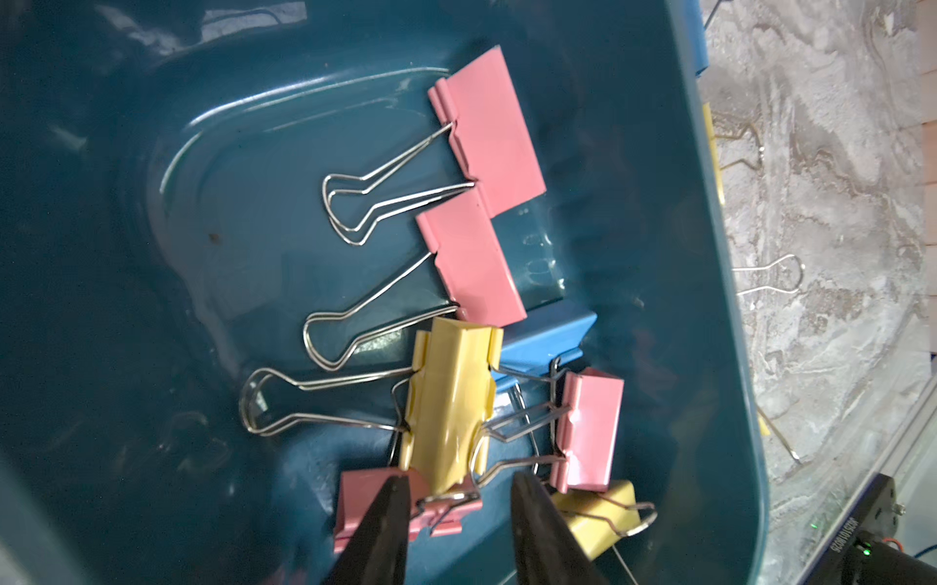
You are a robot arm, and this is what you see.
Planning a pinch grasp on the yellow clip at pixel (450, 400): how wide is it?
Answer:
3.1 centimetres
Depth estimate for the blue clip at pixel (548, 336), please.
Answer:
13.6 centimetres
